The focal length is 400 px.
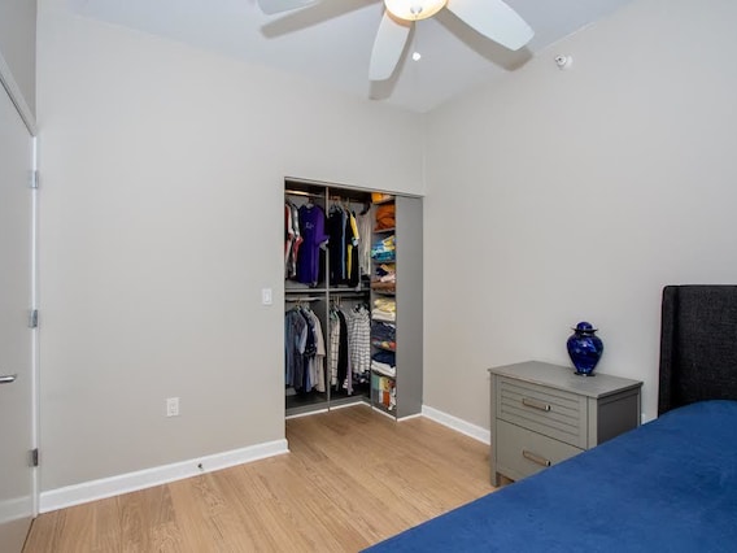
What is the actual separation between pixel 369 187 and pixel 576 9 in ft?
5.72

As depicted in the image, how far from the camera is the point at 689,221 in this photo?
6.53 ft

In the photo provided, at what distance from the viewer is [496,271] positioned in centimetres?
297

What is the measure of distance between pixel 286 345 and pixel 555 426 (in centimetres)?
224

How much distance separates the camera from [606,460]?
4.00ft

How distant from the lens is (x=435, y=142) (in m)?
3.51

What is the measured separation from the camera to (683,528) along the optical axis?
35.1 inches

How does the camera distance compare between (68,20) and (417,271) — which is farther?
(417,271)

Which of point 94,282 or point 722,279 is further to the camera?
point 94,282

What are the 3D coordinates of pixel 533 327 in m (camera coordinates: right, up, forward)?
(1.11, -0.34, 2.71)

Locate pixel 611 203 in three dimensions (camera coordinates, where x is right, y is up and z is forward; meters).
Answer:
(1.38, 0.42, 2.30)

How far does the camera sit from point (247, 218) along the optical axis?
277cm

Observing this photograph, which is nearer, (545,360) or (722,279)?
(722,279)

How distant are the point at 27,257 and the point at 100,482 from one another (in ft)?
4.28

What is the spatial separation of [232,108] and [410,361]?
2.43 metres

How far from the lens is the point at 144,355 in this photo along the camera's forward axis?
244 cm

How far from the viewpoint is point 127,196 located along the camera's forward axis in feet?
7.86

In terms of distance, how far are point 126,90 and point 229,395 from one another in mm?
1984

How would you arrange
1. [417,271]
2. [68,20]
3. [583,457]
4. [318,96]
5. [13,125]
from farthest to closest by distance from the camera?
[417,271] → [318,96] → [68,20] → [13,125] → [583,457]

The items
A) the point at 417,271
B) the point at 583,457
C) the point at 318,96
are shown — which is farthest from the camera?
the point at 417,271

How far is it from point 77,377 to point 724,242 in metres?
3.38

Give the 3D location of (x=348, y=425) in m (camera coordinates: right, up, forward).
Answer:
(-0.17, -1.25, 3.39)

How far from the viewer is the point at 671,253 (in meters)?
2.05
